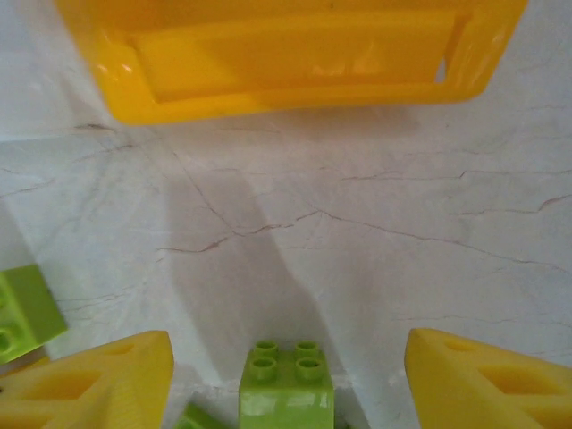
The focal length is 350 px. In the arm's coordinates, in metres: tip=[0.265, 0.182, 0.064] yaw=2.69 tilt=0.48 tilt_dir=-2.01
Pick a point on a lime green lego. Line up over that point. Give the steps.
Lime green lego: pixel (30, 317)
Spot straight below the gripper: (287, 303)
Gap right in the image ~ -0.096 m
Gap up in the image ~ -0.001 m
Image right, in the arm's axes = (cos(yaw), sin(yaw)) = (cos(2.69), sin(2.69)) = (-0.900, 0.436)
Image up, in the arm's axes = (-sin(yaw), cos(yaw)) = (-0.436, -0.900)
Move = gap right * image right + gap up * image up = -0.096 * (-0.900, 0.436) + (-0.001) * (-0.436, -0.900) = (0.087, -0.041) m
Goal = tip + move = (0.265, 0.182) + (0.087, -0.041) = (0.352, 0.141) m
Distance to move = sqrt(0.087**2 + (-0.041)**2) = 0.096 m
Already lined up (within 0.02 m)? 0.096 >= 0.02, so no
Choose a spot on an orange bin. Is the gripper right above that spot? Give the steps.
Orange bin: pixel (170, 60)
Spot straight below the gripper: (287, 303)
Gap right in the image ~ -0.033 m
Gap up in the image ~ 0.080 m
Image right, in the arm's axes = (cos(yaw), sin(yaw)) = (cos(2.69), sin(2.69)) = (-0.900, 0.436)
Image up, in the arm's axes = (-sin(yaw), cos(yaw)) = (-0.436, -0.900)
Move = gap right * image right + gap up * image up = -0.033 * (-0.900, 0.436) + 0.080 * (-0.436, -0.900) = (-0.005, -0.086) m
Goal = tip + move = (0.265, 0.182) + (-0.005, -0.086) = (0.260, 0.096) m
Distance to move = sqrt((-0.005)**2 + (-0.086)**2) = 0.086 m
Lined up (within 0.02 m)? 0.086 >= 0.02, so no
